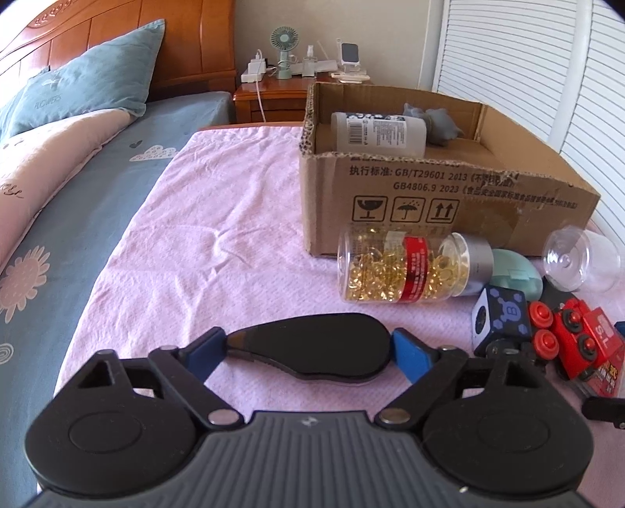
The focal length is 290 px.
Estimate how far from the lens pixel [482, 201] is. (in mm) 158
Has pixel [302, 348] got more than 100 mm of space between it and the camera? Yes
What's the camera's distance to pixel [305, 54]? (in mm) 947
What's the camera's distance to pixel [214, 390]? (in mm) 133
